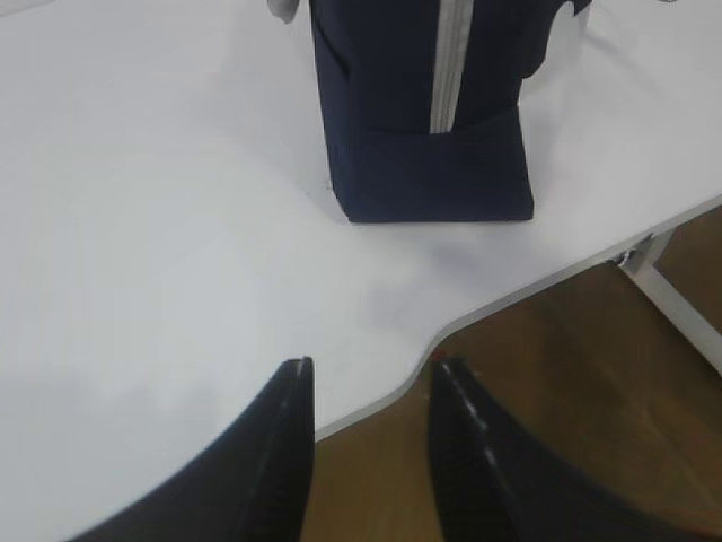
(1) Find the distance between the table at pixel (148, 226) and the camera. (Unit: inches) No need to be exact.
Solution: 17
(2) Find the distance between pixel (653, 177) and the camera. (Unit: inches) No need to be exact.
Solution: 16
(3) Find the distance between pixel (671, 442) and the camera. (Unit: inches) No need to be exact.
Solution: 40
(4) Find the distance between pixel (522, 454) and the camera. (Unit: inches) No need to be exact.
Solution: 3
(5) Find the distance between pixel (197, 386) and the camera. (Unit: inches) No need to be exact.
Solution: 14
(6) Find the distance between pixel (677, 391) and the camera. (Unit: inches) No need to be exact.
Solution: 42
